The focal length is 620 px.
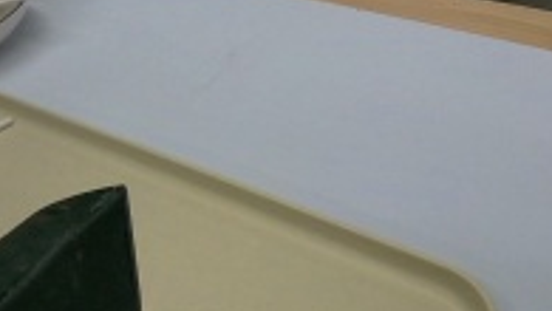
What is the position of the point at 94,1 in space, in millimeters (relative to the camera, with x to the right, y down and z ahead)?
(-147, -128, 539)

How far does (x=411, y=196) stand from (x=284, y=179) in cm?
6.8

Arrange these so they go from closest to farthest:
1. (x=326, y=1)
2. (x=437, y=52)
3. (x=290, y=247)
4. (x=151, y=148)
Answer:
(x=290, y=247) → (x=151, y=148) → (x=437, y=52) → (x=326, y=1)

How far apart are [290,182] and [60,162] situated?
132 mm

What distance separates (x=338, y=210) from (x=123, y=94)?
18.3 cm

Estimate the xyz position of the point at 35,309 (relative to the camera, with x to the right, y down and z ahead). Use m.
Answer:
(-0.025, 0.017, 0.069)

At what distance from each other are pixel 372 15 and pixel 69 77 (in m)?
0.22

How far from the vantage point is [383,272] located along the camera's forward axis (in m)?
0.27

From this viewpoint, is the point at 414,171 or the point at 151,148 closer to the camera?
the point at 414,171

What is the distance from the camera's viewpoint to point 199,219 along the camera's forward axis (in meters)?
0.31

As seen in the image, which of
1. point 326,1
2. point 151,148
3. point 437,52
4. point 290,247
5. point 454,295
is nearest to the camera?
point 454,295

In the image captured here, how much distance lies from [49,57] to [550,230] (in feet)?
1.19

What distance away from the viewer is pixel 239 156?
1.144 ft

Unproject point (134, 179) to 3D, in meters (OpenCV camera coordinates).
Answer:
(-0.074, 0.013, 0.344)

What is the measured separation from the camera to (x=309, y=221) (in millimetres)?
288

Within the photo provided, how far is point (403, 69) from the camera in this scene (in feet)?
1.30

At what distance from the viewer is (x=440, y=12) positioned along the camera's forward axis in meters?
0.47

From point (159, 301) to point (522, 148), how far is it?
19.9 cm

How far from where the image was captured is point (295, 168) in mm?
334

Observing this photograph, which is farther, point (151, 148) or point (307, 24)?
point (307, 24)

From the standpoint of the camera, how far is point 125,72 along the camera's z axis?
1.444 feet

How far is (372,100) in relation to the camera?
1.222ft

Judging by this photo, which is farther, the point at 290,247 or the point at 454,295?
the point at 290,247
